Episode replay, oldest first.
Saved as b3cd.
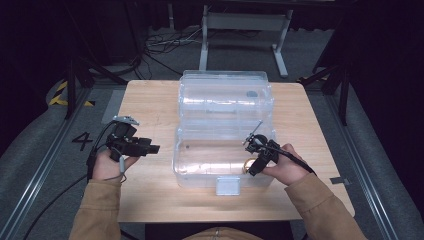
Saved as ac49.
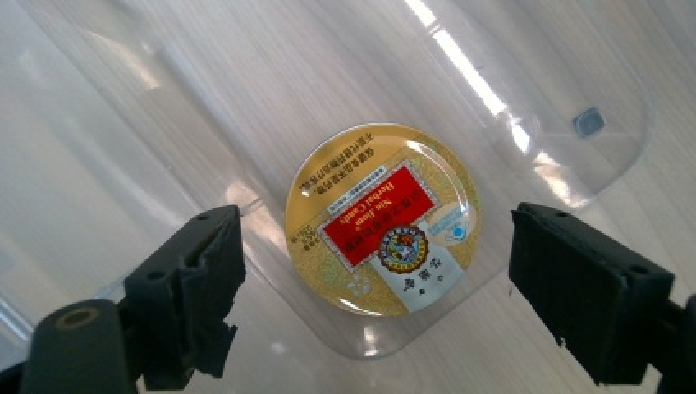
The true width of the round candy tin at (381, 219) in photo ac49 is 0.068 metres.
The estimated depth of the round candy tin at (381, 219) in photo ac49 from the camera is 0.125 metres.
